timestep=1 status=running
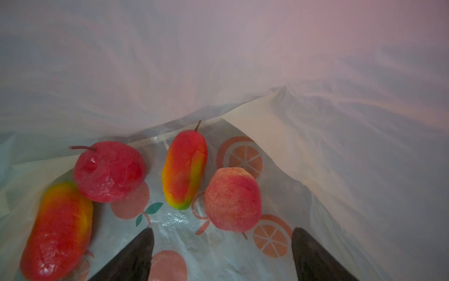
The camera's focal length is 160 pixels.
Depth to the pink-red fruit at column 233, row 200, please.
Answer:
About 14.8 centimetres.
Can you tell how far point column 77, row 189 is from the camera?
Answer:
About 16.9 centimetres.
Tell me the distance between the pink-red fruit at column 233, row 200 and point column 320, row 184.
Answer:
About 13.2 centimetres.
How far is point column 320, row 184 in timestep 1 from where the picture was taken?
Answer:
About 20.6 centimetres.
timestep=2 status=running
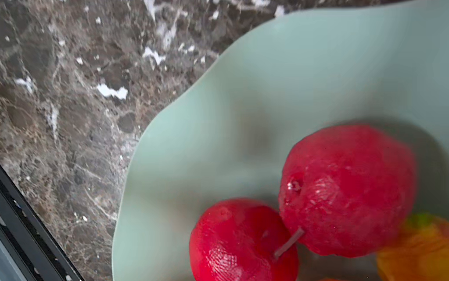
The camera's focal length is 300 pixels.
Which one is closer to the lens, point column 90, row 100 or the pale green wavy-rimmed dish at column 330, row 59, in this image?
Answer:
The pale green wavy-rimmed dish at column 330, row 59.
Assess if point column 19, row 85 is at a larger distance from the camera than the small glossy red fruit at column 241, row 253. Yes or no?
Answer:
Yes.
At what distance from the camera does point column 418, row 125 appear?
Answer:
About 15.5 centimetres.
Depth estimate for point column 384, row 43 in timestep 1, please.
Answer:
About 24.4 centimetres.
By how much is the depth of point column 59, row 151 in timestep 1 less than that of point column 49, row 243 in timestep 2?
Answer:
4.2 centimetres.
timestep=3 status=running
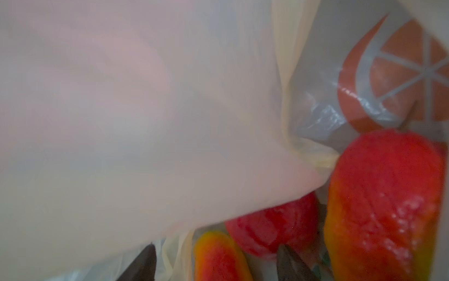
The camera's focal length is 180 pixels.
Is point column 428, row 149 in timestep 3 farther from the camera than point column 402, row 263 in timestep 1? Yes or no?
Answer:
No.
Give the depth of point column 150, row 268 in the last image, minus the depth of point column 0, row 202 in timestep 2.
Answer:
-18.4 centimetres.
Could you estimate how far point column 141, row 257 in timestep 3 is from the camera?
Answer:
About 7.7 centimetres.
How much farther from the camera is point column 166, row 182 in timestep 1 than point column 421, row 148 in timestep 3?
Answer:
8.7 centimetres.
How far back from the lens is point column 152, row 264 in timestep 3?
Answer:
About 8.2 centimetres.
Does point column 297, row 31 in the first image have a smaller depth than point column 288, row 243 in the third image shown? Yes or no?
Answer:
No.
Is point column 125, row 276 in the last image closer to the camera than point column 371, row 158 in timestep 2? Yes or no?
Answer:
Yes.
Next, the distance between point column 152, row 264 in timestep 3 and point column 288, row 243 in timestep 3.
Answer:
About 6.9 centimetres.
